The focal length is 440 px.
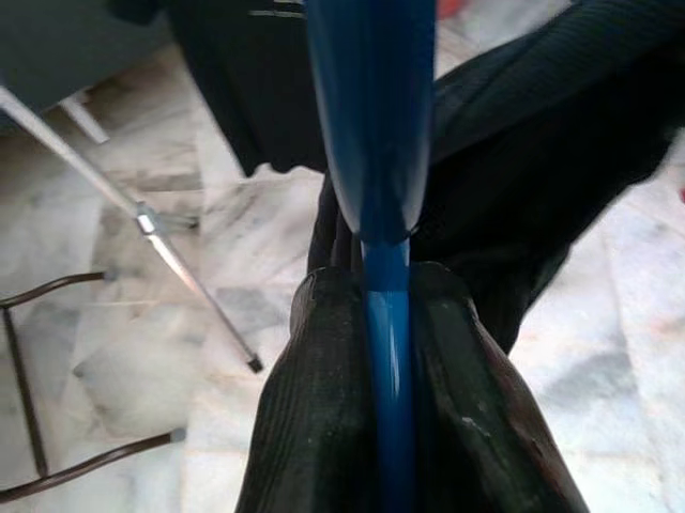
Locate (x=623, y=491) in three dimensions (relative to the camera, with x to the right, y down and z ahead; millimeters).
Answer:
(483, 412, 755)

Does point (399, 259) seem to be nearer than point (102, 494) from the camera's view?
Yes

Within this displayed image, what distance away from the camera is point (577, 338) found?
879mm

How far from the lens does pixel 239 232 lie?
1.12 meters

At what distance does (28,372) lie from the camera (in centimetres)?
101.1

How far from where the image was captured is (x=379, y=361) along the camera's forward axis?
0.230ft

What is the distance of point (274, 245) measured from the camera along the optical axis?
107.8 centimetres

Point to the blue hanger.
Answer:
(375,128)

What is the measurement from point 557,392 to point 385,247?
90.4cm

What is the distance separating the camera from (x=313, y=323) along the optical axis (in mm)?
73

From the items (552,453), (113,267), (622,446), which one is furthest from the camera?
(113,267)

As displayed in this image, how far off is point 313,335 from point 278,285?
0.96 m

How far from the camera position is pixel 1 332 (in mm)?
1075

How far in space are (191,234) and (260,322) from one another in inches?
13.13

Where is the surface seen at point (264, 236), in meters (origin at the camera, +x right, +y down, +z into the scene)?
(-0.205, -0.047, 1.097)

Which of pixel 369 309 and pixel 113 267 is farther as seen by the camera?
pixel 113 267

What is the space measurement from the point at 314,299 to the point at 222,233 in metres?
1.09

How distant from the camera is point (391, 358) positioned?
70 millimetres
